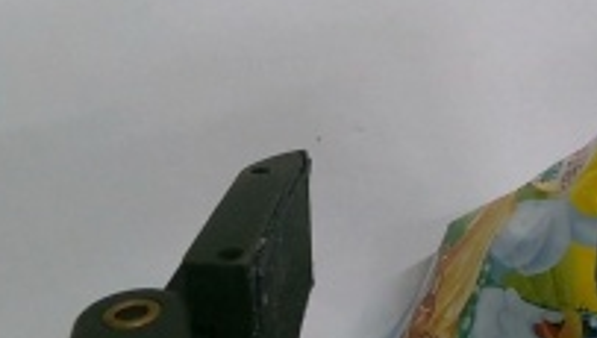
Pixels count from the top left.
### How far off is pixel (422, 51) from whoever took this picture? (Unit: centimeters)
28.0 cm

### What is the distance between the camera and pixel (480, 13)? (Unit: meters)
0.307 m

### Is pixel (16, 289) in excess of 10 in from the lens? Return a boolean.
false

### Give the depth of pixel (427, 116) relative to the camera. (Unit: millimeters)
264 mm

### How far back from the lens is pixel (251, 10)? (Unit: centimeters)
25.8 cm

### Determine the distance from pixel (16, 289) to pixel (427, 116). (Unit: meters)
0.162 m

